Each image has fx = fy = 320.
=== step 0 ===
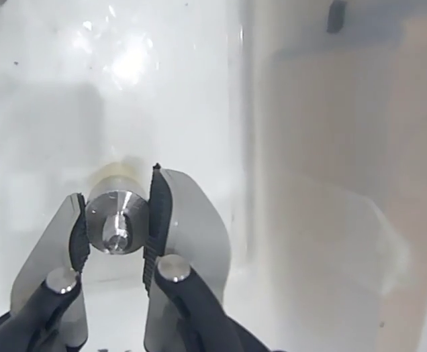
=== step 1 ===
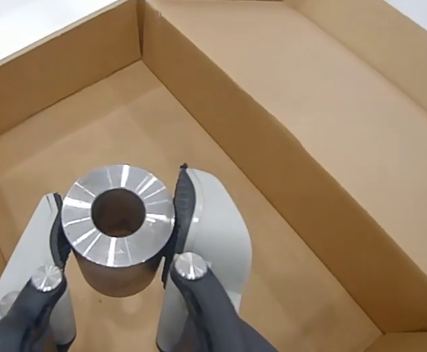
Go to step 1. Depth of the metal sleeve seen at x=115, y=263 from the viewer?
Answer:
~96 millimetres
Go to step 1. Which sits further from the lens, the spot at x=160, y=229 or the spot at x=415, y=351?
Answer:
The spot at x=415, y=351
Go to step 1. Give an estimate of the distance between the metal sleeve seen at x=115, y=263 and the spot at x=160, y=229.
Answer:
~19 millimetres
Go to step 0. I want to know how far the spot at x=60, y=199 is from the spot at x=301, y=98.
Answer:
~117 millimetres
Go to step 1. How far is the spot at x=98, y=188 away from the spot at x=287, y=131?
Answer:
~142 millimetres
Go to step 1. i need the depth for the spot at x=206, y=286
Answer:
~84 millimetres
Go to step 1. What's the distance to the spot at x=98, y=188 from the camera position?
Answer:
~107 millimetres
